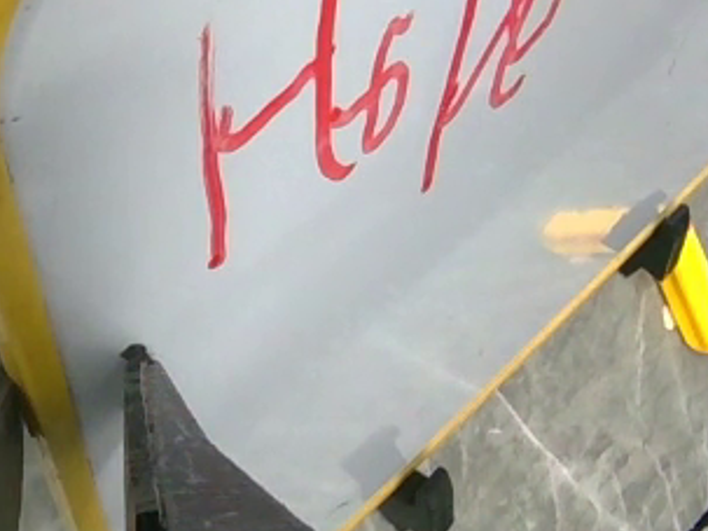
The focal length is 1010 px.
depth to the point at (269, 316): 17 centimetres
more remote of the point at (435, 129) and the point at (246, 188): The point at (435, 129)
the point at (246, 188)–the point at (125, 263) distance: 2 centimetres
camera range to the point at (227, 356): 16 centimetres
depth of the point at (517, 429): 41 centimetres
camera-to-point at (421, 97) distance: 16 centimetres
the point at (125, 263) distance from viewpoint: 12 centimetres
